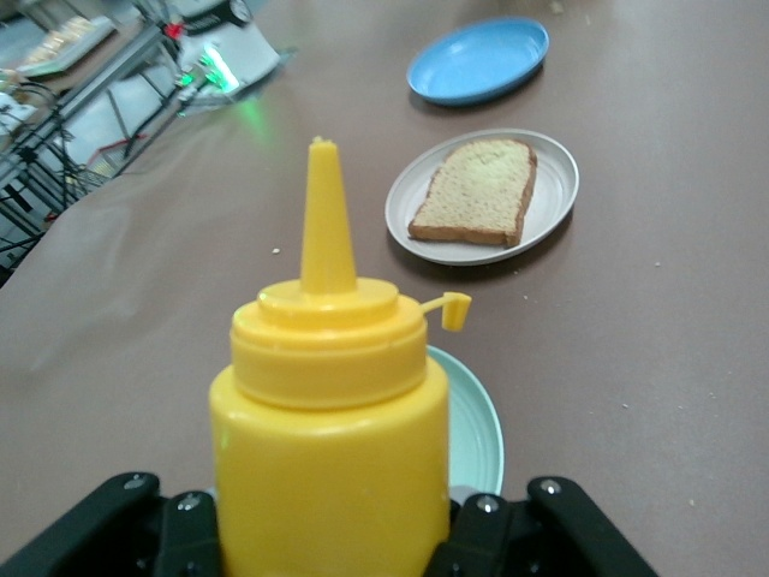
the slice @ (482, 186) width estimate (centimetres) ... 11
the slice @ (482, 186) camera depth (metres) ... 0.49
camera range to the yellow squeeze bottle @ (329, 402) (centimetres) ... 8
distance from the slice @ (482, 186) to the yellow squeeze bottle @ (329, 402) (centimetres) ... 44
